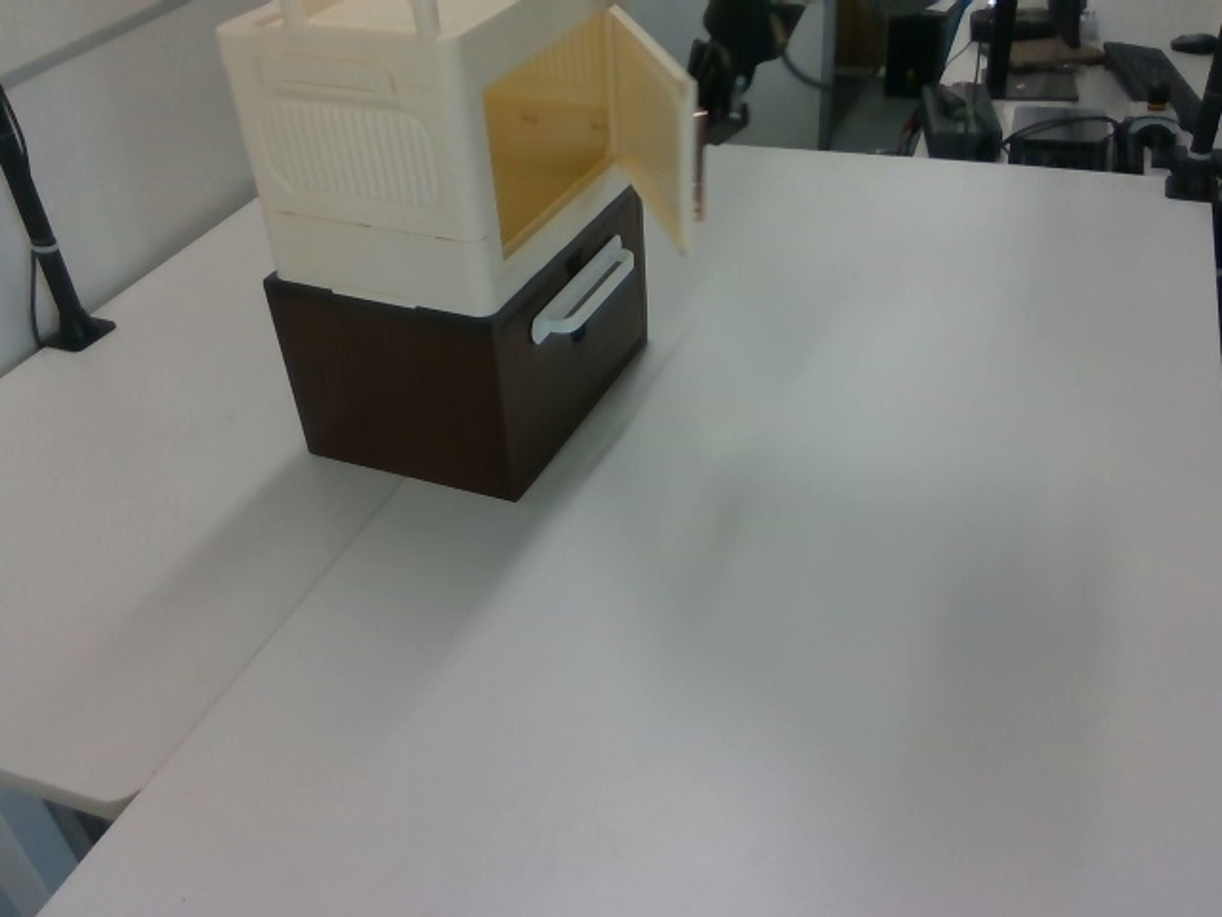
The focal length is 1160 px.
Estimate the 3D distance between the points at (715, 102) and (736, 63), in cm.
4.3
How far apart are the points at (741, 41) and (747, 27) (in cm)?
1.2
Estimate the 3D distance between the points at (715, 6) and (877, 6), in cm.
17.6
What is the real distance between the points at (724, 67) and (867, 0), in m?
0.182
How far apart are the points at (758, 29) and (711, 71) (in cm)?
6.1
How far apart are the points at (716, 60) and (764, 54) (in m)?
0.056
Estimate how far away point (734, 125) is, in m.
0.989
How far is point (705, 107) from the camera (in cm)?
101.8
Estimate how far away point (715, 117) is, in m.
0.991
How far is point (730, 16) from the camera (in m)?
0.951
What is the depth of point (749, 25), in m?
0.948
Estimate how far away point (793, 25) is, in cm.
96.1
